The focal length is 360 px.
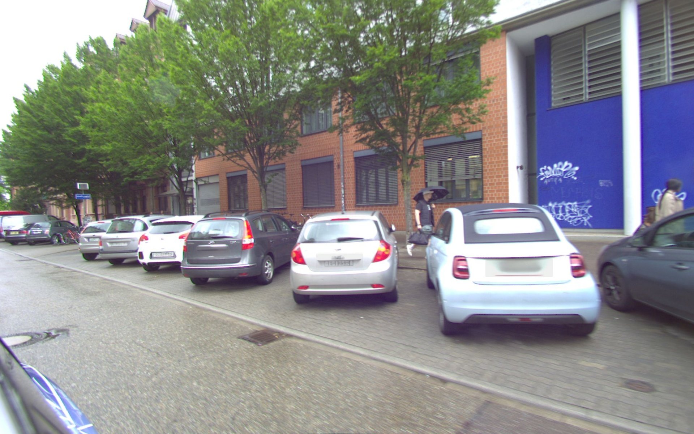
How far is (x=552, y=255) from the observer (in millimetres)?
3819

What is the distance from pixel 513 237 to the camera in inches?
158

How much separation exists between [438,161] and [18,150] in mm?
29784

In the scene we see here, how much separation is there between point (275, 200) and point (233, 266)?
14.2m

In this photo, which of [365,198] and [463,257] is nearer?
[463,257]

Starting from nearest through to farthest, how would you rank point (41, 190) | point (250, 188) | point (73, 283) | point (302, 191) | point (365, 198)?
point (73, 283) → point (365, 198) → point (302, 191) → point (250, 188) → point (41, 190)

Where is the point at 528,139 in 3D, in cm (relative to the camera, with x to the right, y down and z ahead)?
(766, -306, 1476)

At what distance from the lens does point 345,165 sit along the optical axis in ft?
56.7

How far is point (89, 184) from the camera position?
1004 inches

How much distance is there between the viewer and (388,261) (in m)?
5.37

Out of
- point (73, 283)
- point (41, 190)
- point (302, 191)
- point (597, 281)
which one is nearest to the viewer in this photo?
point (597, 281)

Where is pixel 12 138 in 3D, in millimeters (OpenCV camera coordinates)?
(-24652, -5628, 27035)

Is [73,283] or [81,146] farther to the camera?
[81,146]

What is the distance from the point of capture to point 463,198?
13750 millimetres

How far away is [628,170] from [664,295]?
8385mm

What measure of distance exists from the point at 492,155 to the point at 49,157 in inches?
1098

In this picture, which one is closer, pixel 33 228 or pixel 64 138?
pixel 33 228

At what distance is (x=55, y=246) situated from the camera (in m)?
21.8

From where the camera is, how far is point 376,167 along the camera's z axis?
16.3 metres

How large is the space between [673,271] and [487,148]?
31.9 ft

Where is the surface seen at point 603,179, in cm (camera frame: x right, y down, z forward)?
(838, -112, 1155)

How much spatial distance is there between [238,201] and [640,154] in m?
21.8

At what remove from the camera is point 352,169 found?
668 inches
